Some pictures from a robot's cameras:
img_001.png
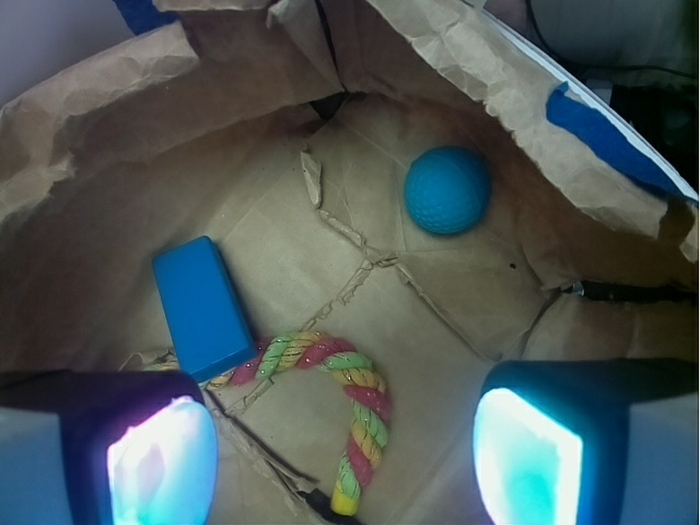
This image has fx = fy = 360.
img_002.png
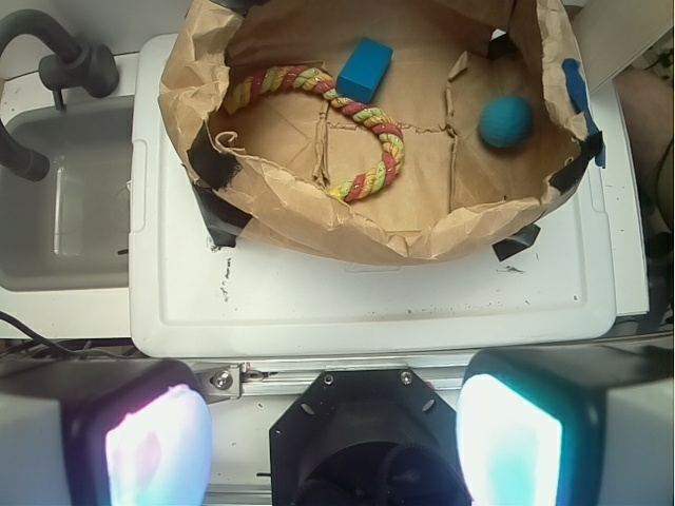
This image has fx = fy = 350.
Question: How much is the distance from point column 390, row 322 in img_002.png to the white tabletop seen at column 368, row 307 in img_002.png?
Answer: 2.1 cm

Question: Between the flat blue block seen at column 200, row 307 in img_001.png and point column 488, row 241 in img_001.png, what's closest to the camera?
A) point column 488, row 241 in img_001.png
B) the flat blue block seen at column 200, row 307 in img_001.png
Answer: B)

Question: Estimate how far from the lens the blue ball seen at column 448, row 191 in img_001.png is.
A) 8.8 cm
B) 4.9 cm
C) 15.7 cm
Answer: C)

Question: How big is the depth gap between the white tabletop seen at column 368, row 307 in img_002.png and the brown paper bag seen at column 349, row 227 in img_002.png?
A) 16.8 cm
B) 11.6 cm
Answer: B)

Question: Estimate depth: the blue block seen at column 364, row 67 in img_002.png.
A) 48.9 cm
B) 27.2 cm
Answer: B)

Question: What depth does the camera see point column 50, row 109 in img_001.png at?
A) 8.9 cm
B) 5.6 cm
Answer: A)

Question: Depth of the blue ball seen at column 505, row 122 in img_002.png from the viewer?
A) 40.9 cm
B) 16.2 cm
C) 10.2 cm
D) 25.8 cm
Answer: D)

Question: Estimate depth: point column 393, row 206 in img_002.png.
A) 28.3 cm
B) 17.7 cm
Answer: A)

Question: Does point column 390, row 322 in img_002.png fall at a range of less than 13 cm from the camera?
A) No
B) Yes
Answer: A)

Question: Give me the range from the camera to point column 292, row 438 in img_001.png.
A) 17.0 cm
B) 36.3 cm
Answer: A)

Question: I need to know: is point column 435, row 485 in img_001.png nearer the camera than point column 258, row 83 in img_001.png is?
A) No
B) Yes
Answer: A)

